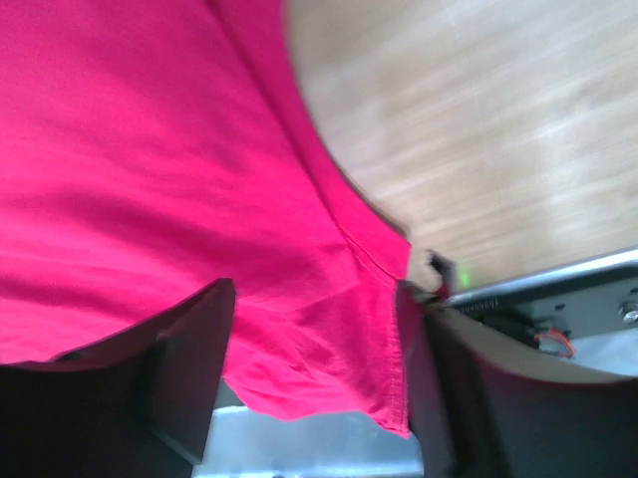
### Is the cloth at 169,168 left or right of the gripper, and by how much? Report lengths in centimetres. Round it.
7 to the left

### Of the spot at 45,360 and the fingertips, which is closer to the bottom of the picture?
the spot at 45,360

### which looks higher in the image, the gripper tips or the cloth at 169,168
the cloth at 169,168

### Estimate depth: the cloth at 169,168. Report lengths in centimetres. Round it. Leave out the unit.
18

